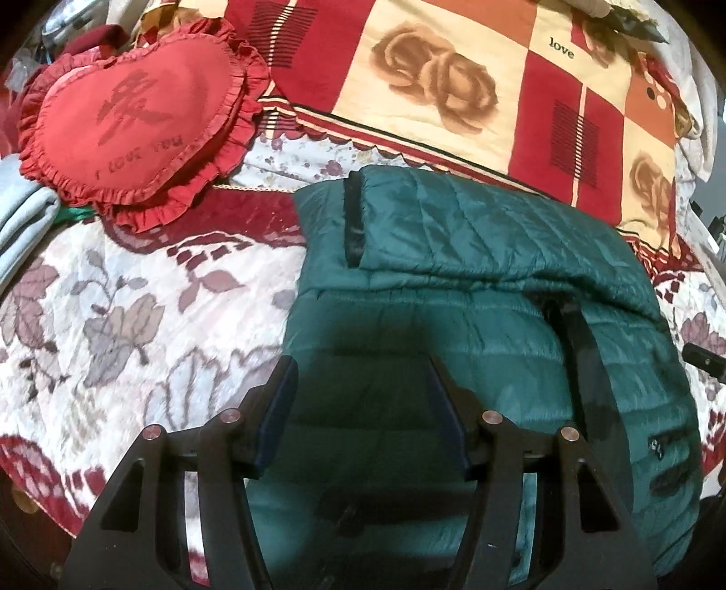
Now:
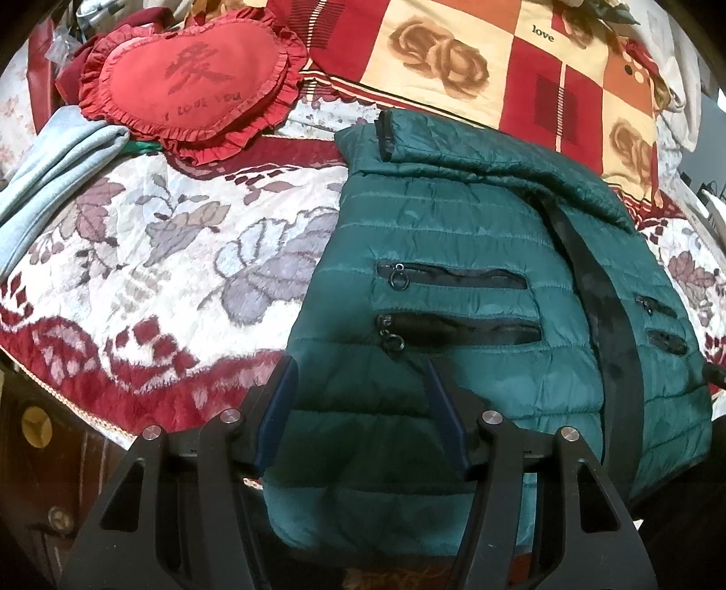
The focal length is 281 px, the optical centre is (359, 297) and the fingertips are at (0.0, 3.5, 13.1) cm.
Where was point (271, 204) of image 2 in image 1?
[206, 318]
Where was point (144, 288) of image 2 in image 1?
[85, 424]
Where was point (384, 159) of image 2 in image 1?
[350, 263]
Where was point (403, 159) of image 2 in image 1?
[377, 268]
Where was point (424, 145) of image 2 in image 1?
[410, 249]
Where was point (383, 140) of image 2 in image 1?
[350, 229]
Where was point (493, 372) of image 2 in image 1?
out of view
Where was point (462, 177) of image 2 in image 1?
[462, 287]
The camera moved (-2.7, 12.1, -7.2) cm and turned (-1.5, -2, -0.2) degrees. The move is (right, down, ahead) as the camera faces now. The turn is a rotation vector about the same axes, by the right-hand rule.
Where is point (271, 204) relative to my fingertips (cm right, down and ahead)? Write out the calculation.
Same point in image 1: (206, 318)
Lens distortion: too large to triangulate
Depth ≈ 30.1 cm
Right of the camera ≈ -10.2 cm
Down from the camera ≈ -10.8 cm
Offset = (right, down, depth) - fingertips = (-10.2, -10.8, 30.1) - (0.0, 3.5, 13.1) = (-10.2, -14.3, 17.0) cm
Would the fingertips close on that exact spot? no
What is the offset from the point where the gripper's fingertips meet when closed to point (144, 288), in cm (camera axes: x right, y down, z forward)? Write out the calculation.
Same point in image 1: (85, 424)
Lens distortion: too large to triangulate
Depth ≈ 22.6 cm
Right of the camera ≈ -22.1 cm
Down from the camera ≈ -0.9 cm
Offset = (right, down, depth) - fingertips = (-22.1, -0.9, 22.6) - (0.0, 3.5, 13.1) = (-22.1, -4.4, 9.5) cm
Would the fingertips close on that exact spot? no
